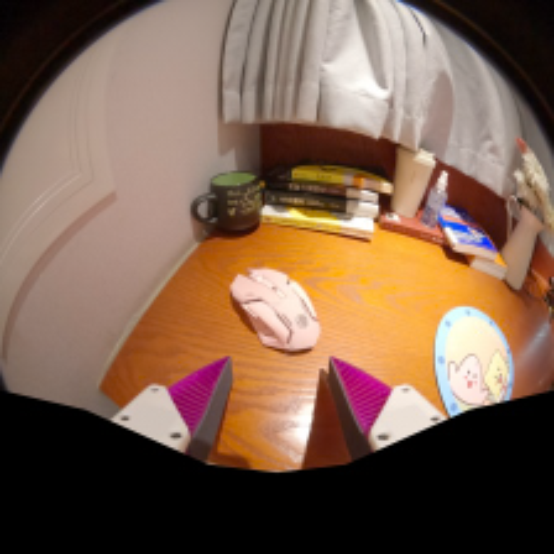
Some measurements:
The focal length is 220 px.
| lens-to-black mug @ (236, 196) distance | 12.4in |
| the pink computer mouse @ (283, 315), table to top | 1.5in |
